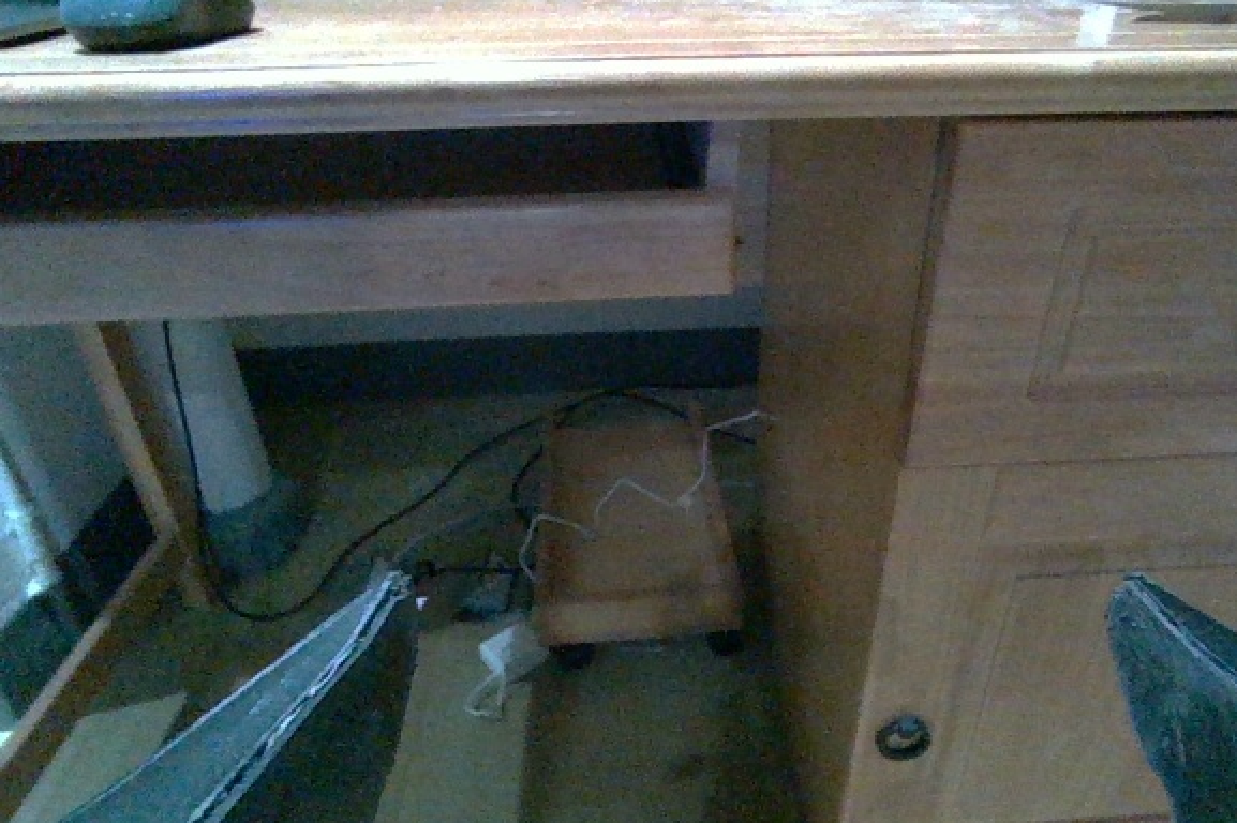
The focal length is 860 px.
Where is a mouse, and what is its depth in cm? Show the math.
Location: (131, 1)
Edges: (61, 2), (249, 2)
Size in the image = 249 - 61 = 188 px
Physical size ≈ 8.5 cm
Distance from the camera = focal length · physical size / size in the image = 860 · 8.5 / 188 = 38.9 cm
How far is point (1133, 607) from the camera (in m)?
0.097
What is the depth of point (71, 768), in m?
0.945
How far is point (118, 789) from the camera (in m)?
0.066
